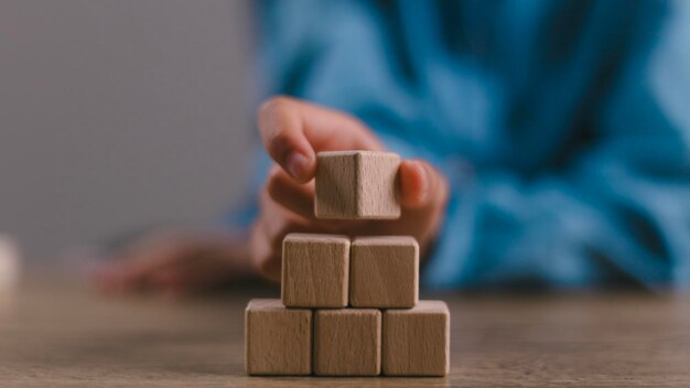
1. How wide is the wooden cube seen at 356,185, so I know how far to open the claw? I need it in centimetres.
3.0 cm.
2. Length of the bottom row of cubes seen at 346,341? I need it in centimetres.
9.0 cm.
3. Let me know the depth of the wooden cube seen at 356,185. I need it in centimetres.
57.8 cm.
